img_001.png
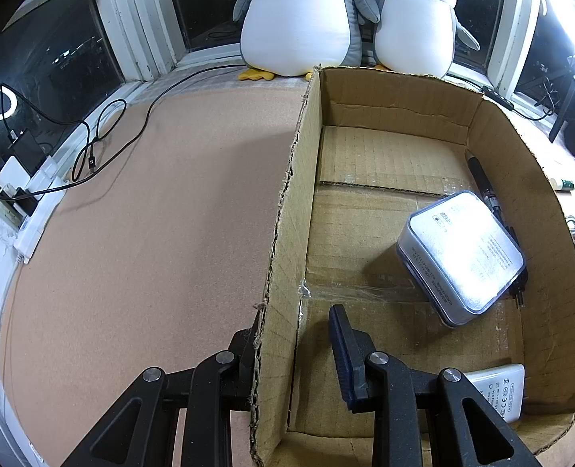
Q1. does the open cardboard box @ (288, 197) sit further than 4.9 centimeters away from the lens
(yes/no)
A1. Yes.

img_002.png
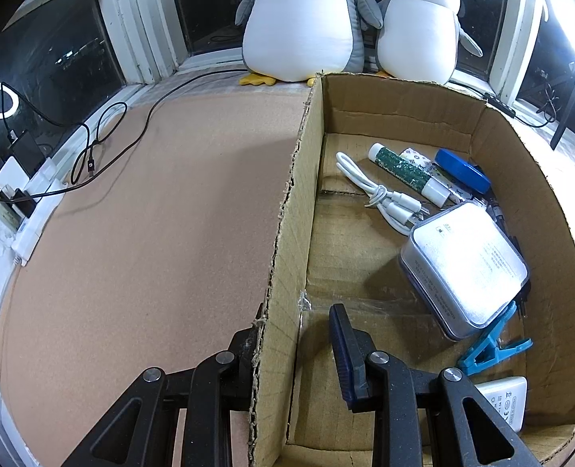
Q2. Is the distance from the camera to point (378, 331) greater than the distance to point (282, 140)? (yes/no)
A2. No.

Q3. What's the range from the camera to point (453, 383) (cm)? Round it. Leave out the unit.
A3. 6

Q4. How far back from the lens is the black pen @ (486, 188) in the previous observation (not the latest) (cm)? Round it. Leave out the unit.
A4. 15

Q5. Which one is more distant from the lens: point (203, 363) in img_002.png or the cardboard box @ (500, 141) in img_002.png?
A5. cardboard box @ (500, 141) in img_002.png

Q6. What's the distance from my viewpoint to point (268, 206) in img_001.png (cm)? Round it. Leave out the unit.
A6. 18

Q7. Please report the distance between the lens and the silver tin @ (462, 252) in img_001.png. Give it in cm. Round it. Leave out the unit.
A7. 11

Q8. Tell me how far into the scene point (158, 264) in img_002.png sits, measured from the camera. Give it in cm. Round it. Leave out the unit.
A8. 16

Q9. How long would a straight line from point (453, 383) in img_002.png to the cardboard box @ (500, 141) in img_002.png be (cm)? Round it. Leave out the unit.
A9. 20

